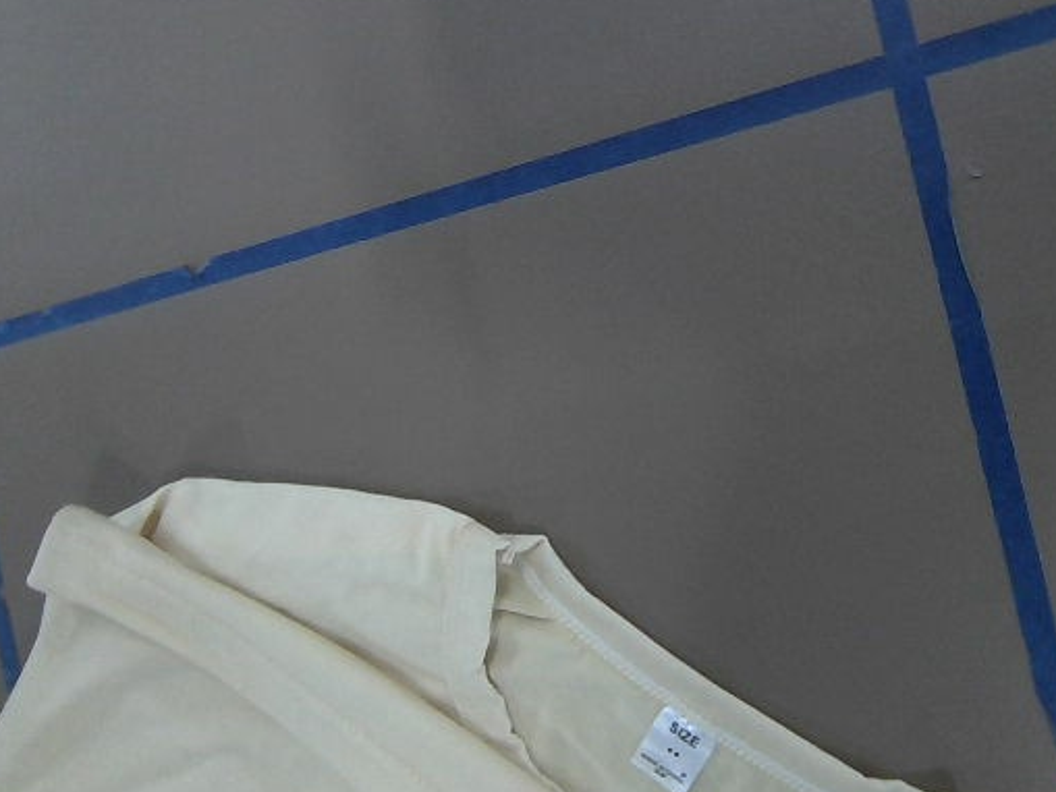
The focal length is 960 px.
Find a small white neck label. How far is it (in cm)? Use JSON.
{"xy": [673, 753], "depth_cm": 31.4}
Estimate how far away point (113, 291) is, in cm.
36.9
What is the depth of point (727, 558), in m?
0.309
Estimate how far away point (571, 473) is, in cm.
32.2
